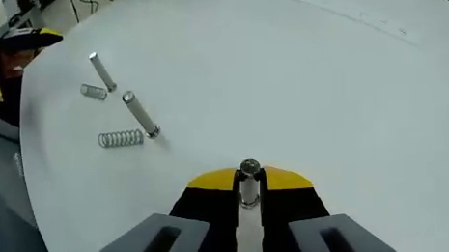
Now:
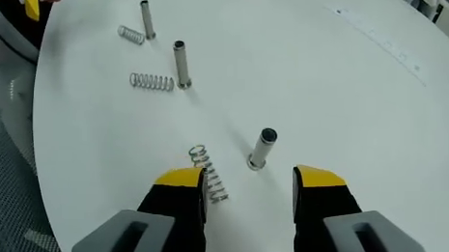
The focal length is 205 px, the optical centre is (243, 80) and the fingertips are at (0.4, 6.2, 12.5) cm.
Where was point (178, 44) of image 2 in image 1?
[127, 98]
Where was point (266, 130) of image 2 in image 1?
[245, 163]
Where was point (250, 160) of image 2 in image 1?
[242, 200]
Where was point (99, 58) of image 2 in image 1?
[71, 124]
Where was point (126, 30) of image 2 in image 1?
[88, 88]
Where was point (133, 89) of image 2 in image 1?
[106, 150]
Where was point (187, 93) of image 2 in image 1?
[158, 140]
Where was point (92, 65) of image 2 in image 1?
[66, 133]
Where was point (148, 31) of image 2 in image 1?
[107, 83]
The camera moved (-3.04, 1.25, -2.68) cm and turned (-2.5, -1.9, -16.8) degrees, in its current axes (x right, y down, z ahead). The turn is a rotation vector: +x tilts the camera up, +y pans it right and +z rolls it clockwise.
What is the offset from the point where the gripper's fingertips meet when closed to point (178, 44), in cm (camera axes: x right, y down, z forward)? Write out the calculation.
Match in image 1: (127, 98)
Lens distortion: too large to triangulate
Estimated depth ≈ 18.4 cm
Right of the camera ≈ -6.1 cm
Down from the camera ≈ -3.4 cm
Offset = (right, down, depth) − fingertips = (-6.1, -3.4, 18.4) − (0.4, 6.2, 12.5) = (-6.5, -9.6, 5.9) cm
Between the fingers? no
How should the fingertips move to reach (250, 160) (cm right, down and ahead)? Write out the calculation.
Match in image 1: (242, 200)
Lens distortion: too large to triangulate
Estimated depth ≈ 17.2 cm
Right of the camera ≈ 0.6 cm
Down from the camera ≈ 7.1 cm
Offset = (right, down, depth) − fingertips = (0.6, 7.1, 17.2) − (0.4, 6.2, 12.5) = (0.2, 0.9, 4.7) cm
Between the fingers? no
